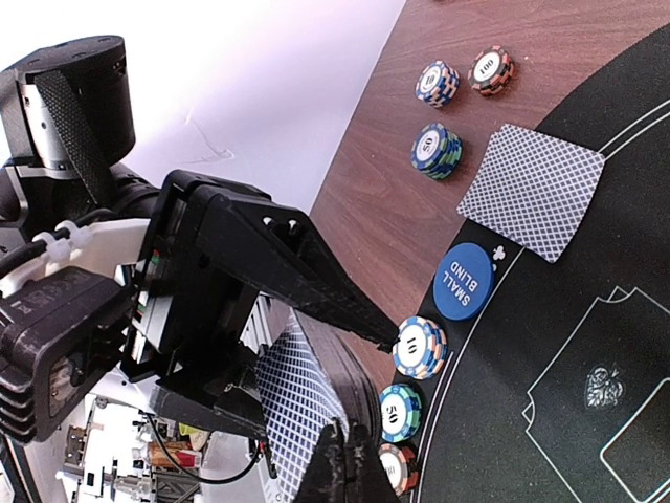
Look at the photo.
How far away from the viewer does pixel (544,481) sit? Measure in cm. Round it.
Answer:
12 cm
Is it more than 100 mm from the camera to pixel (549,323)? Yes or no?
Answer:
Yes
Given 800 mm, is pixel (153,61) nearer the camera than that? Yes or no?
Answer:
Yes
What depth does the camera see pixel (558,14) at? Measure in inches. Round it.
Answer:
7 in
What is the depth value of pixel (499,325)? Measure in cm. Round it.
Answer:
18 cm
